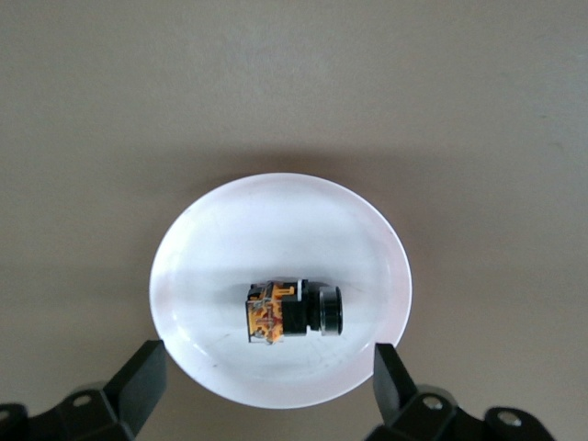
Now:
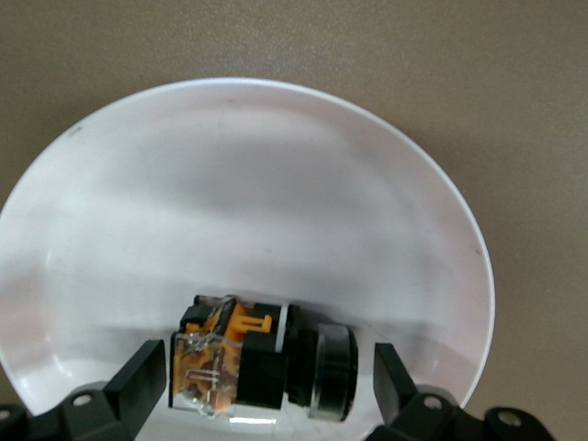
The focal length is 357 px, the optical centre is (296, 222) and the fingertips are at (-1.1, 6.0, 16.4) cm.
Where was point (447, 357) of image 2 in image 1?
[394, 291]
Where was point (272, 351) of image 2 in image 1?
[296, 301]
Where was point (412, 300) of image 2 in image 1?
[369, 265]
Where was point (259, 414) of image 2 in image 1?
[296, 339]
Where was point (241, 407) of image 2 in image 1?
[286, 336]
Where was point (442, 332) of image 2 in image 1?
[388, 278]
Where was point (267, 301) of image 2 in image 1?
[290, 281]
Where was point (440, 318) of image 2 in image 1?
[385, 271]
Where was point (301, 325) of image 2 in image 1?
[310, 288]
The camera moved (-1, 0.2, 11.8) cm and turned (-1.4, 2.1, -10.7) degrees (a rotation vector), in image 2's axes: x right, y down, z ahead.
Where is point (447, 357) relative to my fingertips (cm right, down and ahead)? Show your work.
Same point in image 1: (394, 291)
Lens distortion: small
Without the rotation = (394, 291) rotated by (1.4, -2.1, 10.7) degrees = (366, 297)
Disparity in x = 366 - 447 = -81 px
Pixels from centre = 366 - 296 = 70 px
Depth = (focal length * move right - pixels from centre * move ahead) / disparity = (357 * (-1) - 70 * 11.8) / (-81) = (-357 - 826) / (-81) = -1183 / (-81) = 14.6 cm
Right of the camera = (x - centre x) * depth / focal length = (447 - 296) * 14.6 / 357 = 6.2 cm
Down from the camera = (y - centre y) * depth / focal length = (357 - 222) * 14.6 / 357 = 5.5 cm
Offset = (right, down, depth) - fingertips = (6.2, 5.5, 14.6) - (-1.1, 6.0, 16.4) = (7.3, -0.5, -1.8) cm
Between the fingers? no
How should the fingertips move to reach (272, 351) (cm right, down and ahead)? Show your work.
Same point in image 1: (296, 301)
Lens distortion: small
Without the rotation = (296, 301) rotated by (1.4, -2.1, 10.7) degrees = (269, 289)
Disparity in y = 289 - 351 = -62 px
Pixels from centre = 289 - 222 = 67 px
Depth = (focal length * move down - pixels from centre * move ahead) / disparity = (357 * 0.2 - 67 * 11.8) / (-62) = (71.4 - 790.6) / (-62) = -719.2 / (-62) = 11.6 cm
Right of the camera = (x - centre x) * depth / focal length = (272 - 296) * 11.6 / 357 = -0.8 cm
Down from the camera = (y - centre y) * depth / focal length = (351 - 222) * 11.6 / 357 = 4.2 cm
Offset = (right, down, depth) - fingertips = (-0.8, 4.2, 11.6) - (-1.1, 6.0, 16.4) = (0.3, -1.8, -4.8) cm
Between the fingers? no
